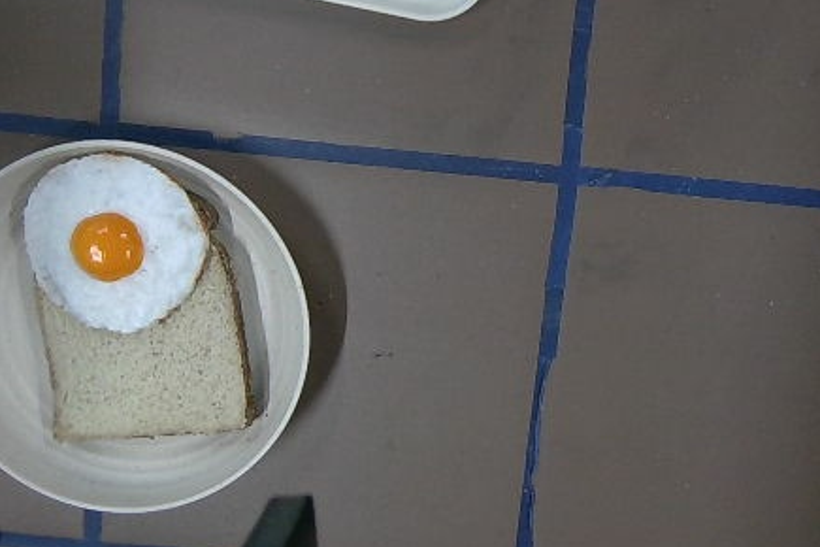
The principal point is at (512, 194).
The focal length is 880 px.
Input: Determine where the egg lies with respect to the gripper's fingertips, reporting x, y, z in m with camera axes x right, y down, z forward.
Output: (-0.214, -0.039, 0.284)
